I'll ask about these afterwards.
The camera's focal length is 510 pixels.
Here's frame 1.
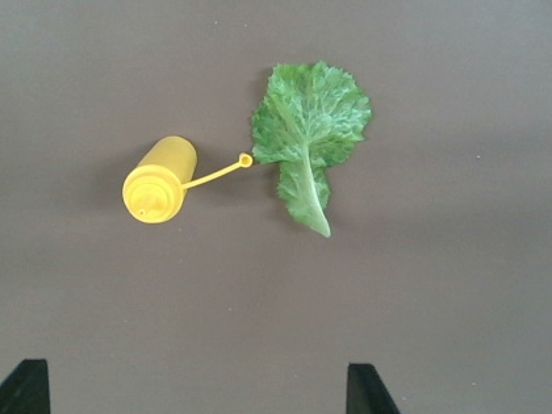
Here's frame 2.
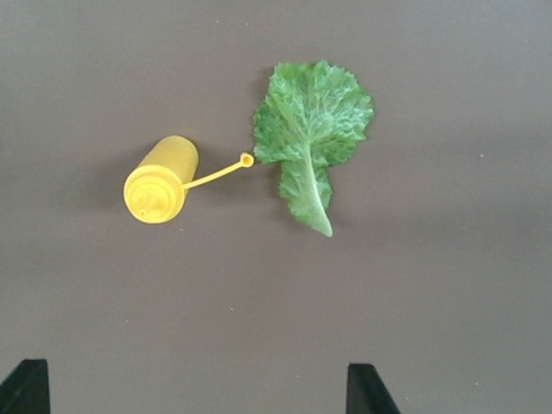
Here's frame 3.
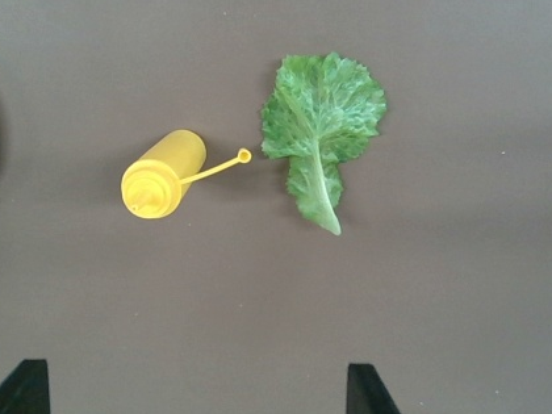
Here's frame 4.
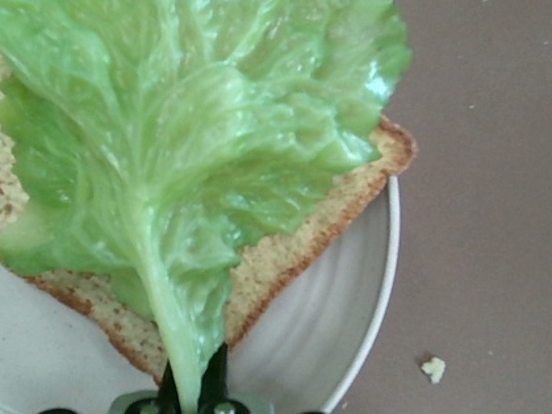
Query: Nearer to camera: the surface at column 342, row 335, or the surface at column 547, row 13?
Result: surface at column 342, row 335
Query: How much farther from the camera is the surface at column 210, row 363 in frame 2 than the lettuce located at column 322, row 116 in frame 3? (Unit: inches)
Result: 4.5
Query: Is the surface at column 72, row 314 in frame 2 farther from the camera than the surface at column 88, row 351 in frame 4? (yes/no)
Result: Yes.
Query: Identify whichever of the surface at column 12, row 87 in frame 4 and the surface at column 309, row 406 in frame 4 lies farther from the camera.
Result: surface at column 309, row 406 in frame 4
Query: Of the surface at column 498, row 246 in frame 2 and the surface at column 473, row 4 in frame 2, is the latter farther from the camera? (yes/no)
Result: No.
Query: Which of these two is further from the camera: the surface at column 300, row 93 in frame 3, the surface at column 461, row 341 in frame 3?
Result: surface at column 461, row 341 in frame 3
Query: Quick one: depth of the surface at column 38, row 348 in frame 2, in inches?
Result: 22.7
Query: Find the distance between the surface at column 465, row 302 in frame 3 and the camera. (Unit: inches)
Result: 22.3
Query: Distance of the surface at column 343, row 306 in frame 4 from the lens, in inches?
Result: 7.1
